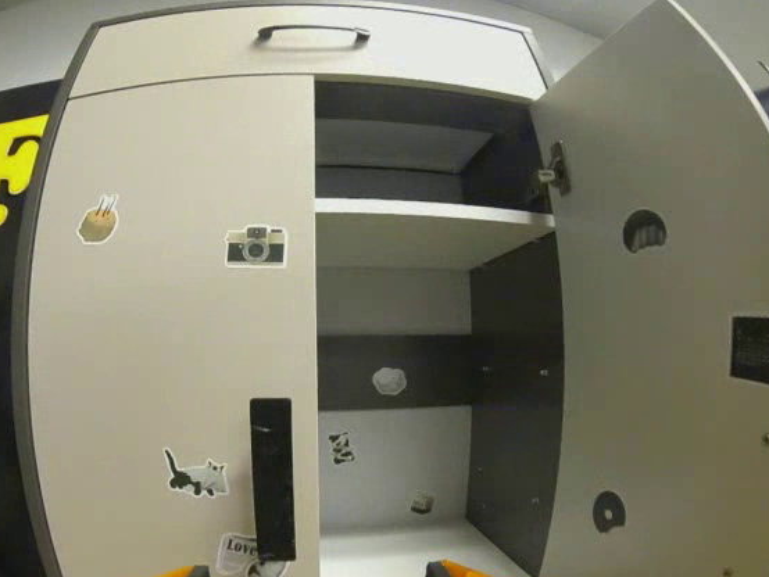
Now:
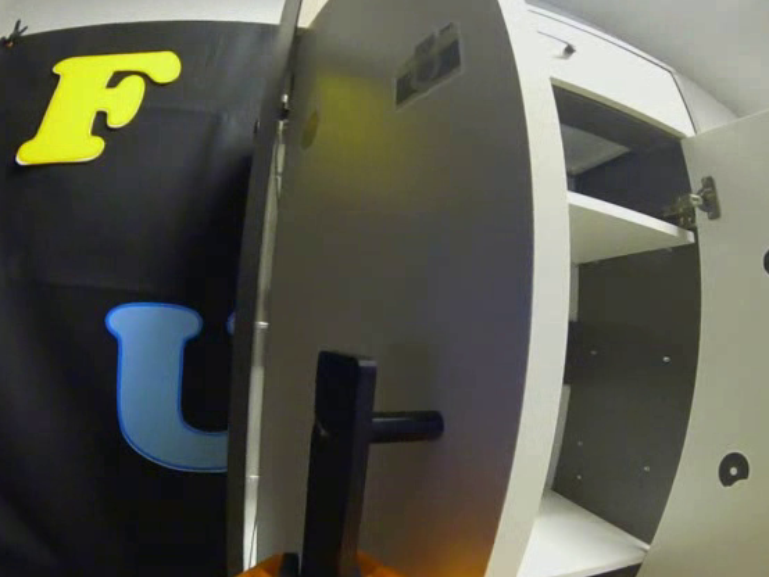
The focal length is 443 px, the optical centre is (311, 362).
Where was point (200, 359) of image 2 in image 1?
hidden
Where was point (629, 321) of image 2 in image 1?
[502, 329]
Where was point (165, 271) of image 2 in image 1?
hidden
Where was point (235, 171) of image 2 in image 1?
hidden
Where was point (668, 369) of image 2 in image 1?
[537, 380]
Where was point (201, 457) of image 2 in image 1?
hidden
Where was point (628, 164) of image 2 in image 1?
[487, 157]
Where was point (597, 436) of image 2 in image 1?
[487, 453]
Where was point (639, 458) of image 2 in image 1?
[521, 478]
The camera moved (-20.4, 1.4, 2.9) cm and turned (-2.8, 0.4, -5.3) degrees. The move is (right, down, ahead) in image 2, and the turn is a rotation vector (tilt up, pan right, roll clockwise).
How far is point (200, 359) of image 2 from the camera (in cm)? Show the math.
Same point in image 1: hidden, so can't triangulate
Estimated depth: about 68.4 cm
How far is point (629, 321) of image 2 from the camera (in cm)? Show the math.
Same point in image 1: (502, 329)
Lens distortion: too large to triangulate
Estimated depth: about 52.2 cm
